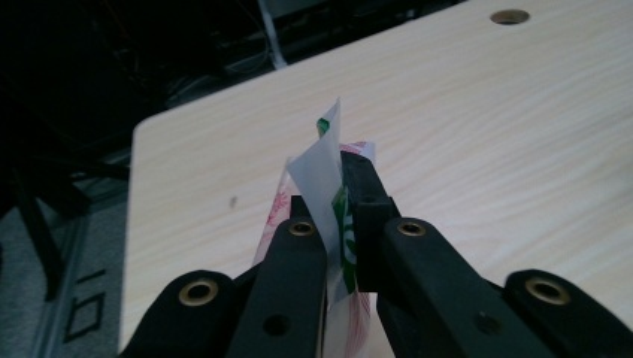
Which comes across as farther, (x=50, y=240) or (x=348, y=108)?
(x=50, y=240)

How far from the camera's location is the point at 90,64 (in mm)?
1195

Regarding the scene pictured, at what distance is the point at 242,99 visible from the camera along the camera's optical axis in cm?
44.3

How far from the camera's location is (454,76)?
0.39 meters

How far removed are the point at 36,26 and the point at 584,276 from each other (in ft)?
4.92

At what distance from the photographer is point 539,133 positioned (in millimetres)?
306

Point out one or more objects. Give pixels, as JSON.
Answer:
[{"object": "packet", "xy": [321, 169]}]

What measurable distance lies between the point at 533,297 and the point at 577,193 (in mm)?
267

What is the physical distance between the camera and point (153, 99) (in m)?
1.56

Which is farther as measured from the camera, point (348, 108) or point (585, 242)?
point (348, 108)

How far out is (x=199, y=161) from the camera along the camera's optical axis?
1.220 feet

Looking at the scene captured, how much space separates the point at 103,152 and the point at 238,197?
1.30 m

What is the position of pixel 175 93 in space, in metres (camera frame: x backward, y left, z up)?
(-1.763, 0.763, 0.467)

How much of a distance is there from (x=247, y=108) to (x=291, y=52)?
1.55 meters

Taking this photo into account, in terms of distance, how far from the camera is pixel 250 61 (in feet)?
6.02

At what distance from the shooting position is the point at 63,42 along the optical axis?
1.12 metres

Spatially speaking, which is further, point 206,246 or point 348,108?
point 348,108

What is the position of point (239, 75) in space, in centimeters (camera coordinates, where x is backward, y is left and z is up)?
(-175.6, 40.9, 56.2)
